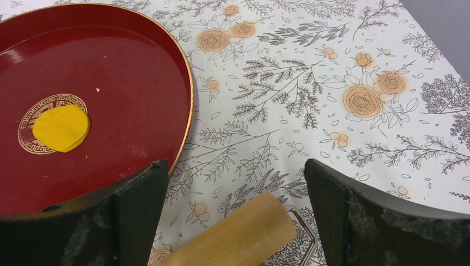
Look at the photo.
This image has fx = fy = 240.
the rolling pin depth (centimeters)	16
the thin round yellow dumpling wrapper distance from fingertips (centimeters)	20
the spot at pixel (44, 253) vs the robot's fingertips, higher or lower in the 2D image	lower
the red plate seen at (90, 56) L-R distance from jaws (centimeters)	left 17
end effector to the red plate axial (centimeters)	17
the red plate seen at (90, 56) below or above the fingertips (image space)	above
